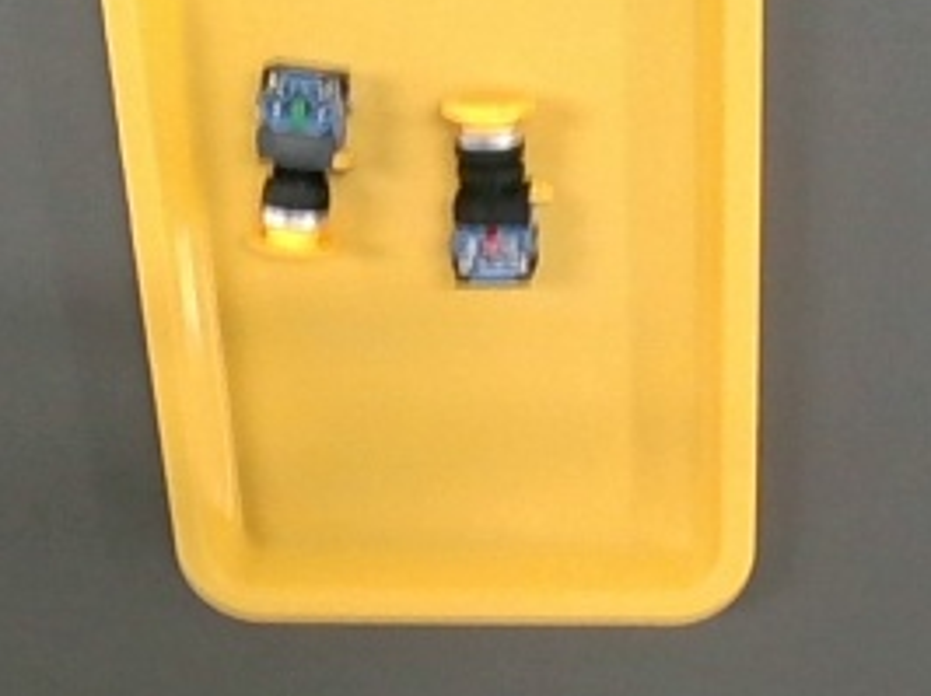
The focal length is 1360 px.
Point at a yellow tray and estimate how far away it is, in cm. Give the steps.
Location: (477, 494)
Edge pixels: (134, 236), (761, 236)
Size in pixels = 761 - 134 = 627 px
Actual size ~ 26.7 cm
Distance from the camera = focal length * actual size / size in pixels = 1360 * 26.7 / 627 = 57.9 cm
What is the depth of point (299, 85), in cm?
55.4
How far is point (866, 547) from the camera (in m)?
0.626
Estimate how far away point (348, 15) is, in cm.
57.4
